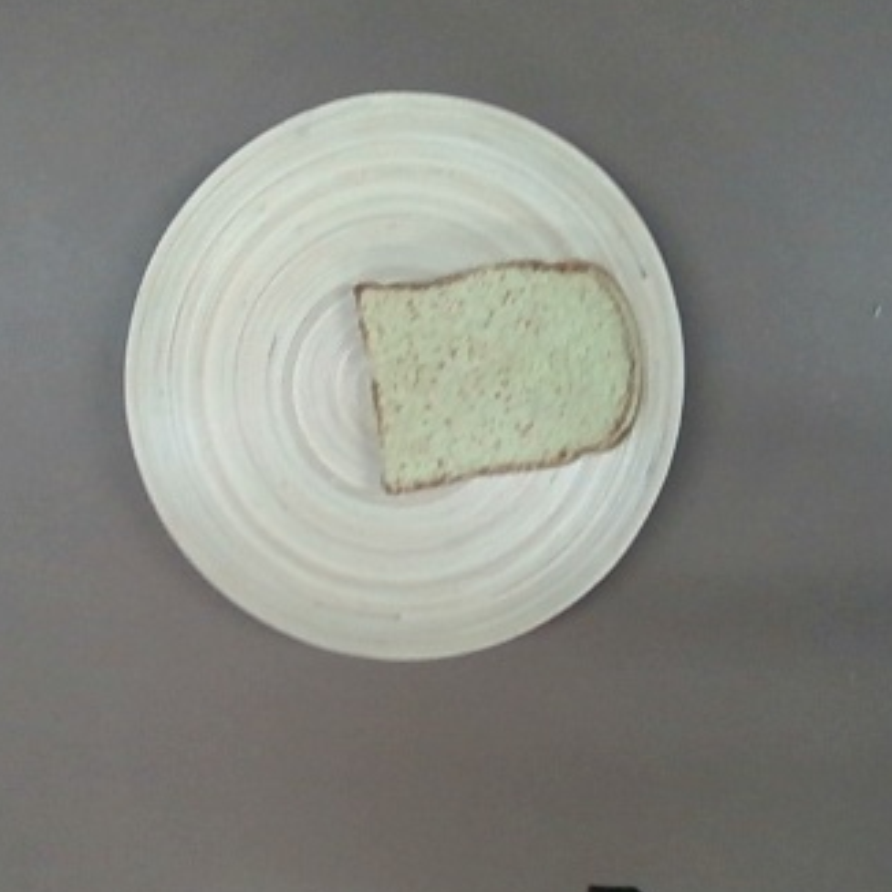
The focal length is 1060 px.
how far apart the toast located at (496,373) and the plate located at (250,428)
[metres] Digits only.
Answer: 0.142
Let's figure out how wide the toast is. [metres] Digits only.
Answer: 0.145
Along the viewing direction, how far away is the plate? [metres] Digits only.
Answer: 0.605
